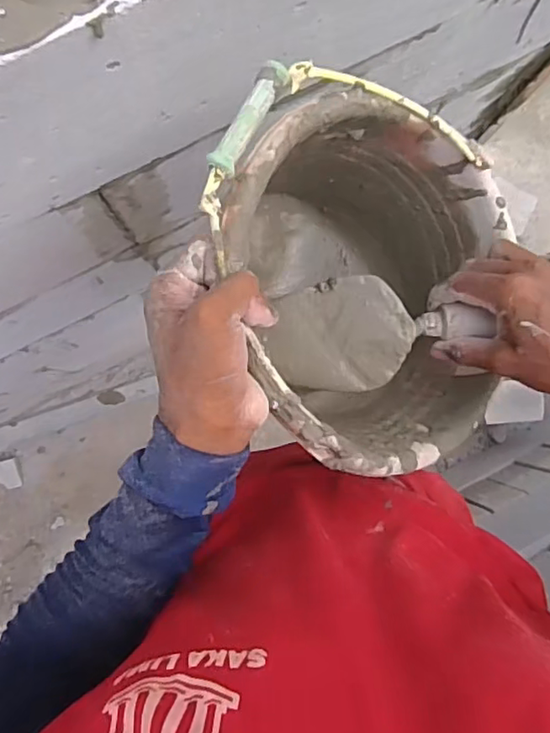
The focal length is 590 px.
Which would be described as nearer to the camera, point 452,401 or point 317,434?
point 317,434

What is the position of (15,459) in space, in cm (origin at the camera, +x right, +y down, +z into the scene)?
(-63.8, 22.8, 144.2)

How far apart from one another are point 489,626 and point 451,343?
0.212 meters

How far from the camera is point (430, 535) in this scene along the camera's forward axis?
0.437 meters

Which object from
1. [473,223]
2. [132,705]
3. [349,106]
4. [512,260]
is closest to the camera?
[132,705]

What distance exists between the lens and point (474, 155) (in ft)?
1.444

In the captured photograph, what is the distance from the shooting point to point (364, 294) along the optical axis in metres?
0.438

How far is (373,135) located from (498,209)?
12.5 centimetres

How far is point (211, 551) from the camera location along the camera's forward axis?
0.436 meters

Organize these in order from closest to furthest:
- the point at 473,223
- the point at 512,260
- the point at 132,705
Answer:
the point at 132,705, the point at 512,260, the point at 473,223

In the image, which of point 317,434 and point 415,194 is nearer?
point 317,434

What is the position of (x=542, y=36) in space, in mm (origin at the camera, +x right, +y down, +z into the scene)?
(322, -398, 708)

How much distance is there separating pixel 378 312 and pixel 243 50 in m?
0.215

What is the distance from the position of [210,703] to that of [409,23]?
53.9cm

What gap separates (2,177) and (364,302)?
281mm

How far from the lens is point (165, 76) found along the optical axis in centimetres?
41.0

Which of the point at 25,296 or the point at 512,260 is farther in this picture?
the point at 25,296

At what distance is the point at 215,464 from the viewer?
0.337m

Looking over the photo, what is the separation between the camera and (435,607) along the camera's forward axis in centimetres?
33.3

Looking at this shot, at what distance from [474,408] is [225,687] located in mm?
325

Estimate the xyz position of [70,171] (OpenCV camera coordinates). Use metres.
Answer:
(-0.165, -0.157, 0.471)

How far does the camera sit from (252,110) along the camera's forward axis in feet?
1.130

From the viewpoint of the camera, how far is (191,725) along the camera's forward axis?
0.237 metres
